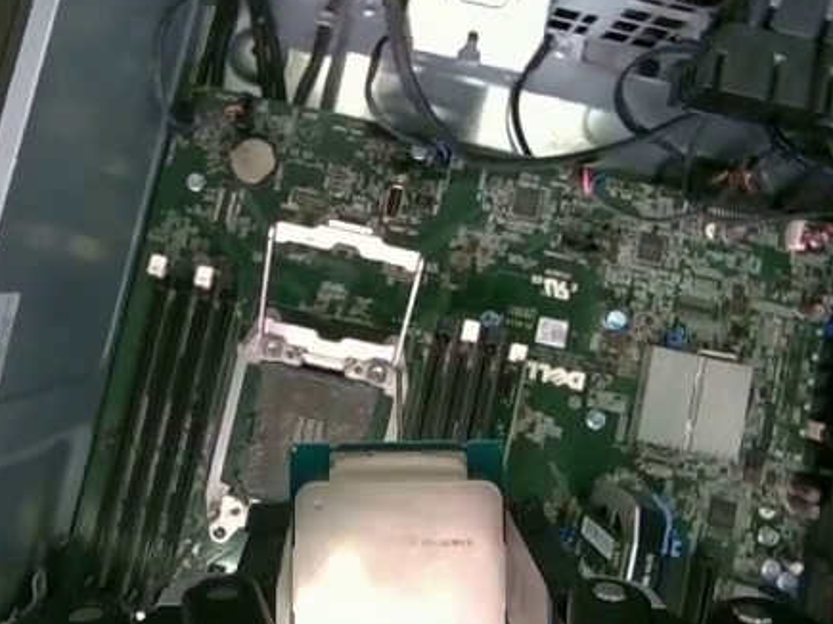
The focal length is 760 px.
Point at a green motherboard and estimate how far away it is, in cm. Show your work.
Location: (341, 288)
Endpoints: (122, 334), (798, 467)
Size in pixels = √((798 − 122)² + (467 − 334)²) = 689 px
Actual size ≈ 30.1 cm
Distance = focal length × actual size ÷ size in pixels = 760 × 30.1 ÷ 689 = 33.2 cm
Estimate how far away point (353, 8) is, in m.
0.36
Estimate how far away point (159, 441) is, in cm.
32.8
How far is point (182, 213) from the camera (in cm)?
34.1
